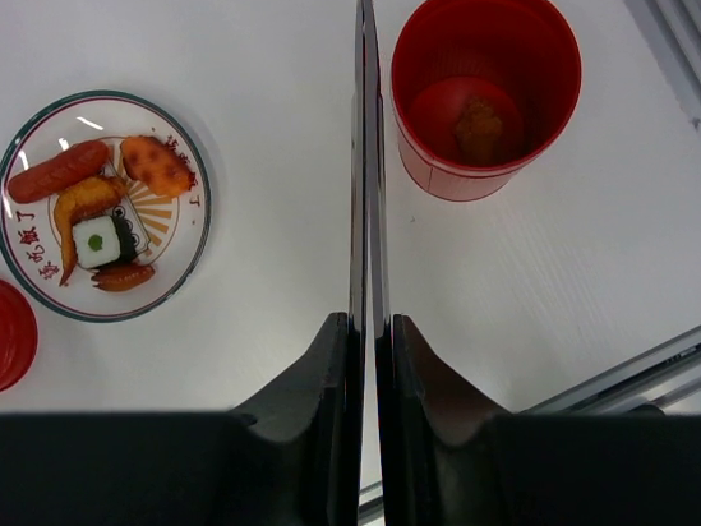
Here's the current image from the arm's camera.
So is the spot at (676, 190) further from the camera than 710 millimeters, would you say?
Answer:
No
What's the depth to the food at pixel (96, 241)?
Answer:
43.5 centimeters
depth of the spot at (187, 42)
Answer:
44.8 centimeters
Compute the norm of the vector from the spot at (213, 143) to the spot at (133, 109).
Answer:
7.3 centimeters
